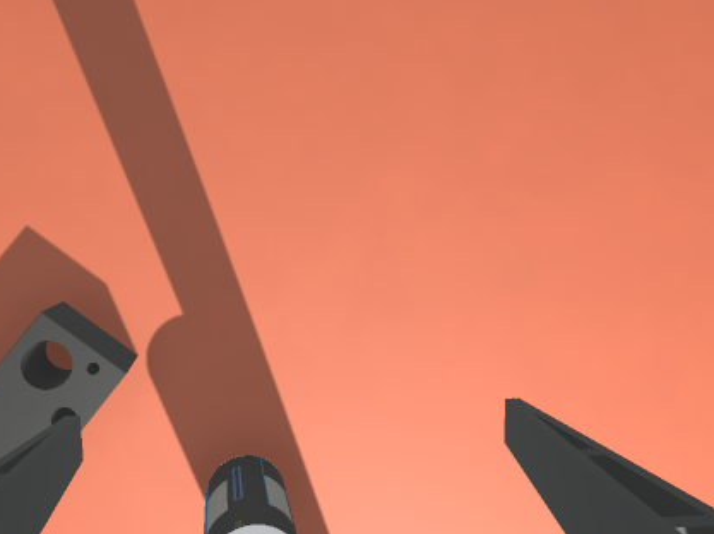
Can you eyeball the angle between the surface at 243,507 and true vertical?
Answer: 0 degrees
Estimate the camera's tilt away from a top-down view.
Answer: 14 degrees
